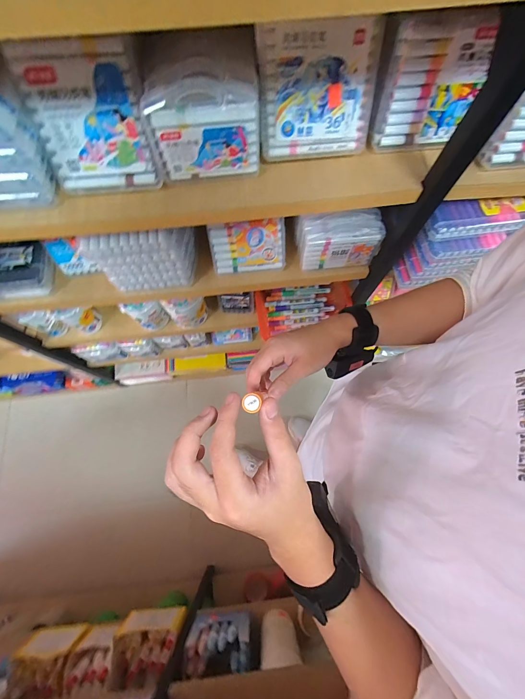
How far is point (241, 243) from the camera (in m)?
0.608
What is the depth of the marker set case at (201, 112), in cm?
39.5
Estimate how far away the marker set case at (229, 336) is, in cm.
105.3
